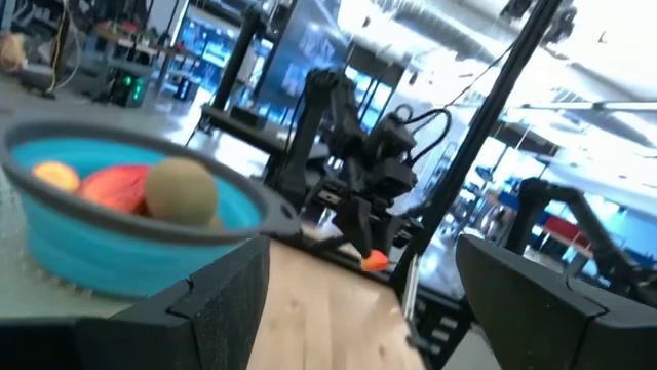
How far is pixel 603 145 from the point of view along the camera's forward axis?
493.0 centimetres

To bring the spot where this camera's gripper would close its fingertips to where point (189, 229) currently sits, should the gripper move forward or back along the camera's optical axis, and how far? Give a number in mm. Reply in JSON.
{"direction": "forward", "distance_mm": 90}

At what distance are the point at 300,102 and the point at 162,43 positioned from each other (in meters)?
5.545

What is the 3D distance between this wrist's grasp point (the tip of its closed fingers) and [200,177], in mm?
180

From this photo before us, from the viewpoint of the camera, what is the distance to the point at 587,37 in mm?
4212

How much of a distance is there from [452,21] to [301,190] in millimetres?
4955

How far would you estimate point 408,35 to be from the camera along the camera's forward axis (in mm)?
5132

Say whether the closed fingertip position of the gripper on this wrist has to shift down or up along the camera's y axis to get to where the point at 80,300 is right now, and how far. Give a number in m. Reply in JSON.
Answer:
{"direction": "down", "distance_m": 0.055}

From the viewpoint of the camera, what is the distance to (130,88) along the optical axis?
184.82 inches

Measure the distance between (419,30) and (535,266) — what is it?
18.433 ft

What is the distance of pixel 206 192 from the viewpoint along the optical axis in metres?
0.250

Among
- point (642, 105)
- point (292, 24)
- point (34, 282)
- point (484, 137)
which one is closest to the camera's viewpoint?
point (34, 282)

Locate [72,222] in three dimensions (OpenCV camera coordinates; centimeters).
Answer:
(-14.5, 1.9, 18.4)

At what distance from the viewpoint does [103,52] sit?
4.488m

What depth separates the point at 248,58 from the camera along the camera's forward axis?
51.44 inches

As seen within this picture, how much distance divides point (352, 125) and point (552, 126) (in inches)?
230.55

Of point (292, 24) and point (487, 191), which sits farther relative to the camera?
point (487, 191)

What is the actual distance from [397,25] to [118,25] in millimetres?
4029

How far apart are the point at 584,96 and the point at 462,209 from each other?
237.7cm

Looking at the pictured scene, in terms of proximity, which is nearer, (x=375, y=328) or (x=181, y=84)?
(x=375, y=328)

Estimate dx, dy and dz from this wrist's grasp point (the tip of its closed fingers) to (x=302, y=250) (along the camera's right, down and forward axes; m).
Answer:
(-0.081, 0.133, 0.709)

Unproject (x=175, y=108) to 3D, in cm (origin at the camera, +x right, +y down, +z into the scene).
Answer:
(-265.4, -135.8, 562.2)

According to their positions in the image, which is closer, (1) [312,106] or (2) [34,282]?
(2) [34,282]

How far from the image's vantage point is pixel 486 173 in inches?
218.28

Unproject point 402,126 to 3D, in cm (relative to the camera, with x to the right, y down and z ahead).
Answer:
(11.6, -9.9, 53.7)

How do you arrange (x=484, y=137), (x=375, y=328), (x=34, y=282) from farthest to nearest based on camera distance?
(x=484, y=137) → (x=375, y=328) → (x=34, y=282)

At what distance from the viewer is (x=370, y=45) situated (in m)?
5.198
